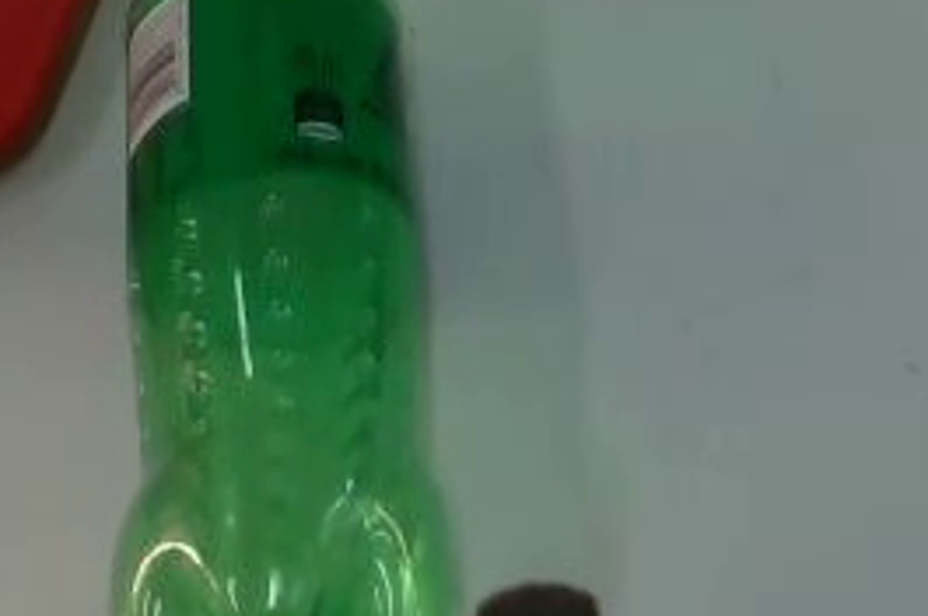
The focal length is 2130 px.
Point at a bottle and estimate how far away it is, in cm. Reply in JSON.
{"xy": [285, 551], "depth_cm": 38.2}
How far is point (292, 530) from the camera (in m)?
0.384
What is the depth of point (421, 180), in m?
0.490
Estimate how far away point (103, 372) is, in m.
0.459
